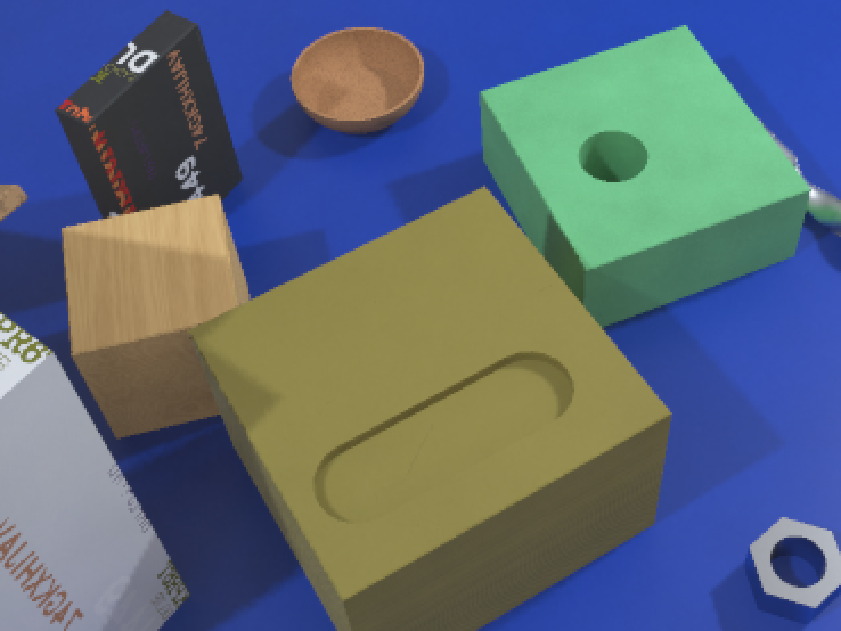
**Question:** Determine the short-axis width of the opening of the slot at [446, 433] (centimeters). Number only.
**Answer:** 2.5

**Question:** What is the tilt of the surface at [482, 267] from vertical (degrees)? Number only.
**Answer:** 90

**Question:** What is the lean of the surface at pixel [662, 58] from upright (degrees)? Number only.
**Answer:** 90

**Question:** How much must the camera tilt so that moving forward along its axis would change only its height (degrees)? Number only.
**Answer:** 36

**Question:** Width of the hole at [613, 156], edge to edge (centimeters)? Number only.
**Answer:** 2.4

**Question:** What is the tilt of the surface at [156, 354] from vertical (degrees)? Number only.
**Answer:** 0

